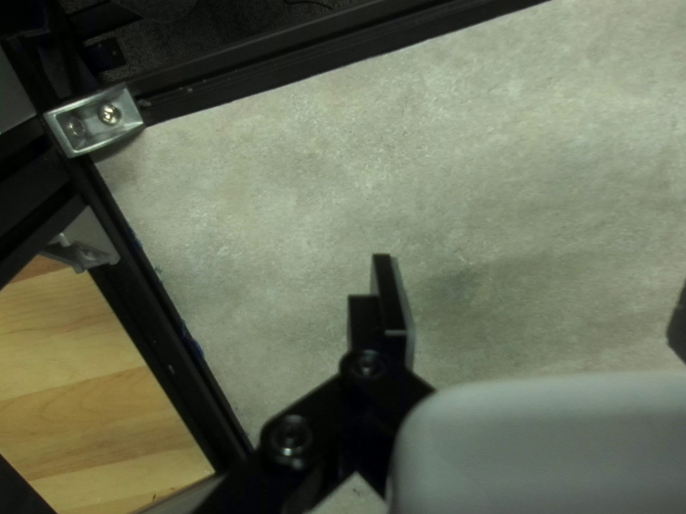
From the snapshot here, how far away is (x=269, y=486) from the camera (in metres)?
0.089

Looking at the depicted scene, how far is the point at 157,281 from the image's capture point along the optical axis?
25.8cm

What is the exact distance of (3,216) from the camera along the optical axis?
168 mm

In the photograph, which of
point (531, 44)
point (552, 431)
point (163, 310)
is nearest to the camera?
point (552, 431)

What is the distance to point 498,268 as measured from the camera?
26.6 centimetres

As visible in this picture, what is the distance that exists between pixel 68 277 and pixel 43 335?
0.044m

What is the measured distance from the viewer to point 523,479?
67mm

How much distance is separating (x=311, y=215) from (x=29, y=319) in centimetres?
16.5

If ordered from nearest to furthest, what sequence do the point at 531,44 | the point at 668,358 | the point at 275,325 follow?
the point at 531,44
the point at 275,325
the point at 668,358

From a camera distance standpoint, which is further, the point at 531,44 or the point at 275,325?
the point at 275,325

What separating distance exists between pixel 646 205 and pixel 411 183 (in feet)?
0.382

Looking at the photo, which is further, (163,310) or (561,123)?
(163,310)

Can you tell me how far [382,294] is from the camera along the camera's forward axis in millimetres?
125

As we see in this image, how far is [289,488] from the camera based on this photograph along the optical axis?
9.0 centimetres

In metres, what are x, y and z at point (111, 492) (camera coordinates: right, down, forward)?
(-0.160, 0.163, 0.348)

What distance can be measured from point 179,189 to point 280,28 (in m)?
0.085

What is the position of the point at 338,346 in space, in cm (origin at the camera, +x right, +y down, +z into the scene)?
(-0.3, 5.1, 28.8)

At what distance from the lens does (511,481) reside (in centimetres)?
6.7

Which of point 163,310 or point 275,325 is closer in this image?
point 163,310

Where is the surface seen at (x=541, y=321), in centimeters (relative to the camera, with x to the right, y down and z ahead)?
(11.0, 3.6, 28.5)

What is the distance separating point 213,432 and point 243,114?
18.2 cm

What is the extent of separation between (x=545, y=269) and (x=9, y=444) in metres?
0.340

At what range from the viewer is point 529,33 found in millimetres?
209
